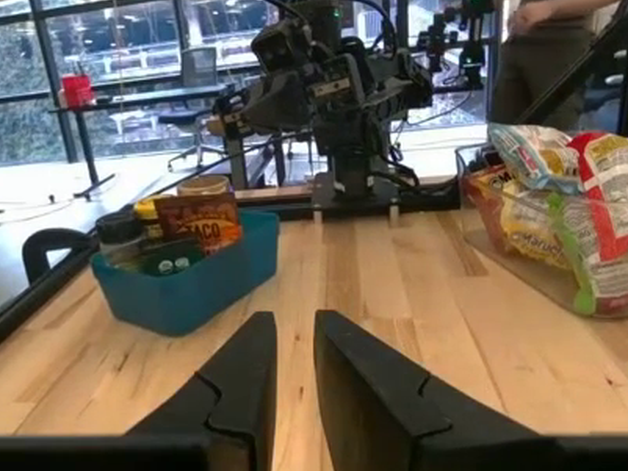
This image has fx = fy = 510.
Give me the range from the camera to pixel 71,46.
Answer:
448.8 centimetres
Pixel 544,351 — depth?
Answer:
41.5 centimetres
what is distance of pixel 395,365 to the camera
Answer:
8.0 centimetres
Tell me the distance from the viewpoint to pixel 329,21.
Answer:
61.3 centimetres
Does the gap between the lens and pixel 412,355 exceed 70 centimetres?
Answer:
no
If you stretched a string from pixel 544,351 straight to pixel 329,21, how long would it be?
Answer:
43.0 centimetres
